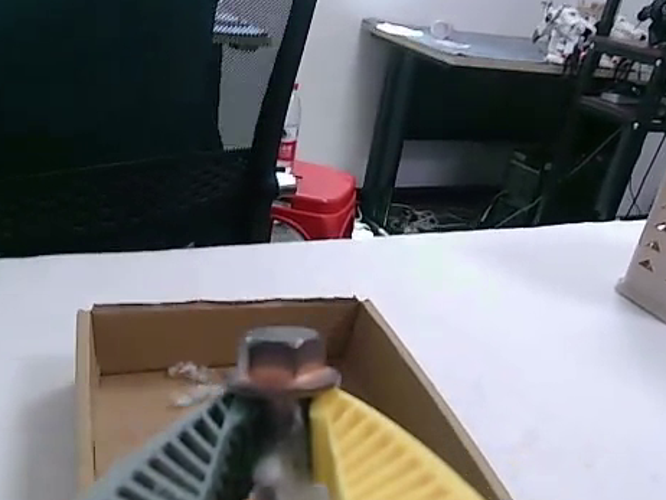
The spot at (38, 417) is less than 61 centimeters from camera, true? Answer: yes
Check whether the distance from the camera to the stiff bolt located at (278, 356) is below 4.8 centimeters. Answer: no
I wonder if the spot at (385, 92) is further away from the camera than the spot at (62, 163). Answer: yes
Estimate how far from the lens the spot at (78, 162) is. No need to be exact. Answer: 74 centimeters
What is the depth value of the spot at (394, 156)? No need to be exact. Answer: 225 centimeters
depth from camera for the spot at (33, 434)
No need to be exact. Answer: 31 centimeters
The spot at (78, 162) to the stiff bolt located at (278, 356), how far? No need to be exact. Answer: 69 centimeters
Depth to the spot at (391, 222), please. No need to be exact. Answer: 223 centimeters
